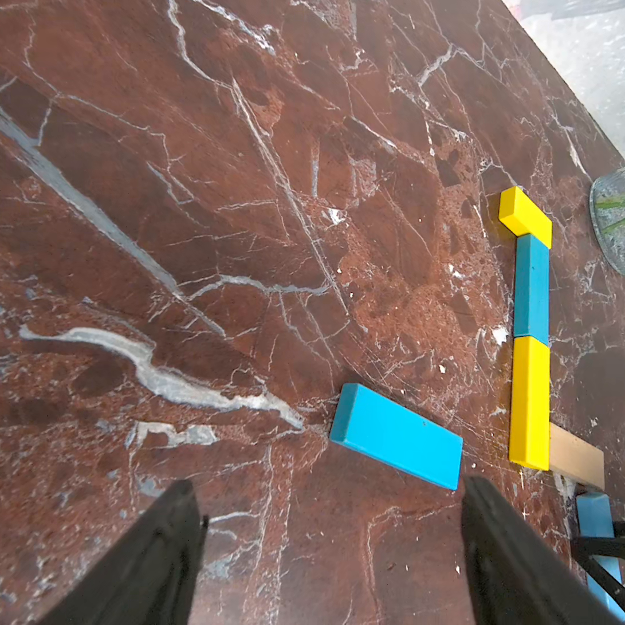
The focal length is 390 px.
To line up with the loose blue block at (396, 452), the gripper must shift right.
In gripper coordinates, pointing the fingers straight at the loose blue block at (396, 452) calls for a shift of 0.037 m to the right and 0.084 m down.
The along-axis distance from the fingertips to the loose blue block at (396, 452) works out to 0.084 m.
